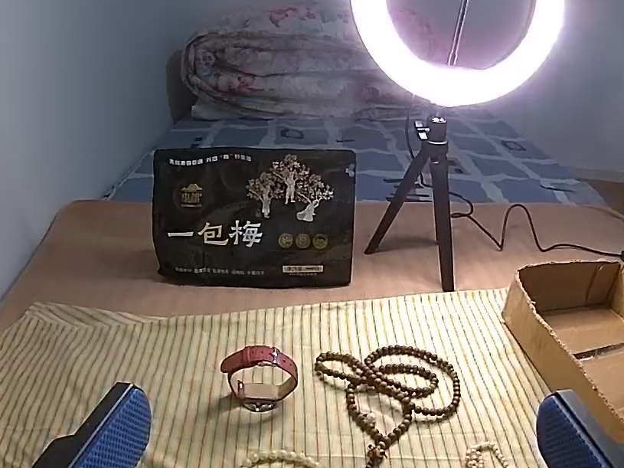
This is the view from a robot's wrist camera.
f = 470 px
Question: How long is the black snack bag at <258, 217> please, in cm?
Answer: I'd say 23.1 cm.

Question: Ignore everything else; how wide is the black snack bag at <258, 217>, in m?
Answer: Close to 0.157 m.

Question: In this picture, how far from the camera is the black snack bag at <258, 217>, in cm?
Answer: Depth: 53.5 cm.

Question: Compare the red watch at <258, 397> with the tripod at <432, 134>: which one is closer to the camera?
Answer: The red watch is in front.

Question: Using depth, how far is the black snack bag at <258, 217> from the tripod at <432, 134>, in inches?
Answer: approx 8.7 in

